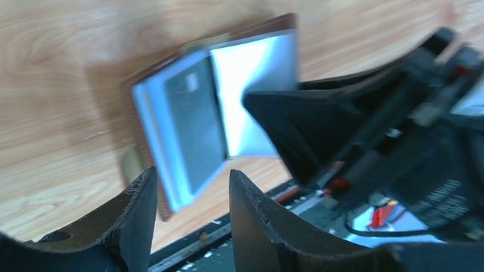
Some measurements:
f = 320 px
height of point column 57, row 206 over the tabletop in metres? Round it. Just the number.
0.00
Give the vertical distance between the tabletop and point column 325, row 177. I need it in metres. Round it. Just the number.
0.10
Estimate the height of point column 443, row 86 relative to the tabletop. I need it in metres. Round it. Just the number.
0.14
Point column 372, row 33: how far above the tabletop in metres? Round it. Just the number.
0.00
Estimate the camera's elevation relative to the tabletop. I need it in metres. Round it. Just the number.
0.20
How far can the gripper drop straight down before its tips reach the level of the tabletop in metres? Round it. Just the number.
0.09
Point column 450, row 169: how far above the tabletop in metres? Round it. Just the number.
0.15
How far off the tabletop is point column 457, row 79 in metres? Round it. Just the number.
0.14
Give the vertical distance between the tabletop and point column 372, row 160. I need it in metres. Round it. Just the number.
0.12
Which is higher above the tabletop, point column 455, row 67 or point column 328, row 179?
point column 455, row 67
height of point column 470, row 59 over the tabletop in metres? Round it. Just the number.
0.14
